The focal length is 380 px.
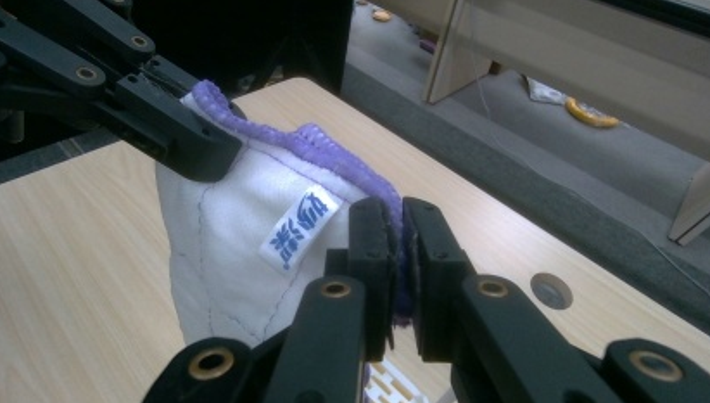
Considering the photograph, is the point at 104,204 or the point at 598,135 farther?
the point at 598,135

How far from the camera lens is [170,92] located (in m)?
0.130

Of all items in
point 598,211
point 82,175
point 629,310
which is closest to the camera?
point 629,310

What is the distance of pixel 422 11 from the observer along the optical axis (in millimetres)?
1731

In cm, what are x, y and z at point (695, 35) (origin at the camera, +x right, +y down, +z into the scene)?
(102.2, -49.8, 112.7)

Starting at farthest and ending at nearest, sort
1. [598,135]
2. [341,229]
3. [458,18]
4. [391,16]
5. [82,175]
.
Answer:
1. [391,16]
2. [598,135]
3. [458,18]
4. [82,175]
5. [341,229]

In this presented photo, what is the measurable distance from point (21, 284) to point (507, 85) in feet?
7.331

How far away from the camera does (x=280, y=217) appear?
130mm

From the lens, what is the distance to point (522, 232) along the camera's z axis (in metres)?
0.493

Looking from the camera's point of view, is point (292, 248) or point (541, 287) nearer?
point (292, 248)

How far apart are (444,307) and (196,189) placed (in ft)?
0.348

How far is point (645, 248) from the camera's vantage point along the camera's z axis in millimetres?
1377

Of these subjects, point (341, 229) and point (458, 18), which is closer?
point (341, 229)

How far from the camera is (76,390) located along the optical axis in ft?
1.027

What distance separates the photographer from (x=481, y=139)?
1.739 m

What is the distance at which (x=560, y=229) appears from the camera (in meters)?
1.398

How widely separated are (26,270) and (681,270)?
1.768 metres

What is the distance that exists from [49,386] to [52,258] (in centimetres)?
13.8

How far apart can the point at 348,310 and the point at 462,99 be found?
205.7cm

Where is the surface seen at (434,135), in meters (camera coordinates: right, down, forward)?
(0.364, -0.300, 1.719)

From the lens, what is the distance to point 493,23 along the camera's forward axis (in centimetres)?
153.7

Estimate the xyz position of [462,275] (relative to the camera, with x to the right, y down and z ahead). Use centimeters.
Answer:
(2.1, 1.5, 7.5)

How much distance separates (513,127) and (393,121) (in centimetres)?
60.2
